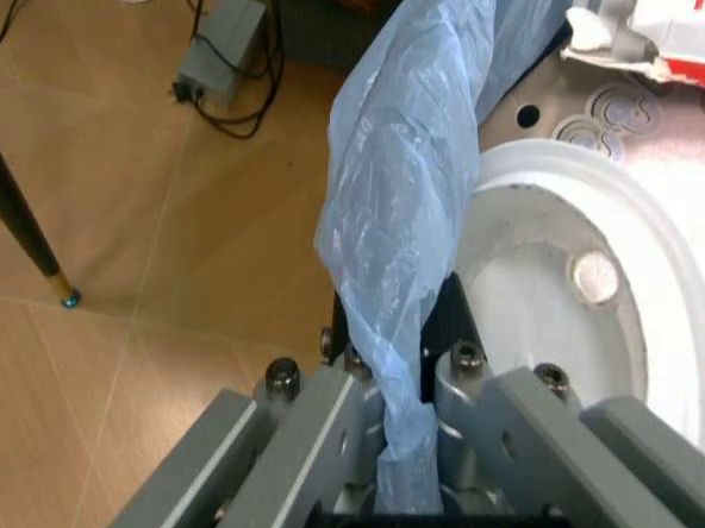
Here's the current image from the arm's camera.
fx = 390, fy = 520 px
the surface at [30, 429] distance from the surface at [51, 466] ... 6.8 cm
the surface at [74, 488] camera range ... 70.3 cm
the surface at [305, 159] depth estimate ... 96.8 cm
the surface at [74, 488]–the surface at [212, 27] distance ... 81.3 cm
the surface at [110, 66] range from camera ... 98.0 cm
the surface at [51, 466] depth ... 70.9 cm
